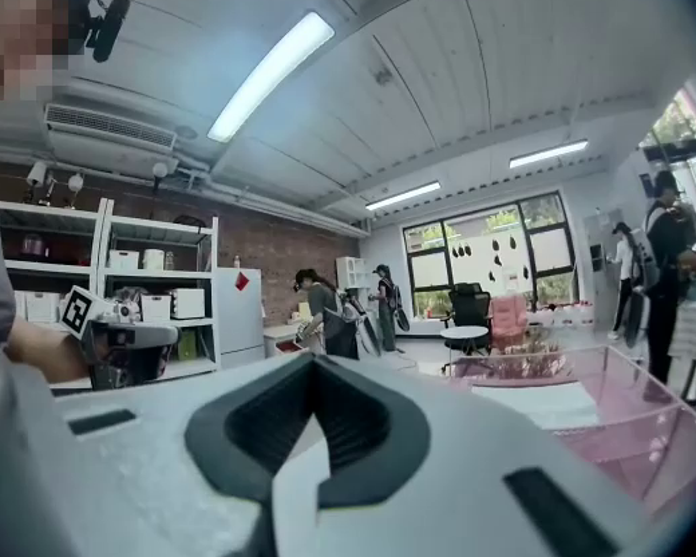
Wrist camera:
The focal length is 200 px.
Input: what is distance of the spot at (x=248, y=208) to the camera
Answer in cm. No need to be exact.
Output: approx. 256 centimetres
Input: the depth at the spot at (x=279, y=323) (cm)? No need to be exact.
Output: approx. 306 centimetres
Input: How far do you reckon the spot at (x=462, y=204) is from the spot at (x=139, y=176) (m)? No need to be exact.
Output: approx. 5.35 metres
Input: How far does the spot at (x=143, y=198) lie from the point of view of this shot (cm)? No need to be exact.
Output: approx. 149 centimetres
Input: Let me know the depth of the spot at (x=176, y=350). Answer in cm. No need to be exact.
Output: approx. 162 centimetres
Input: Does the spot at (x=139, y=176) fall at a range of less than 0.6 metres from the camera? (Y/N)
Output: N
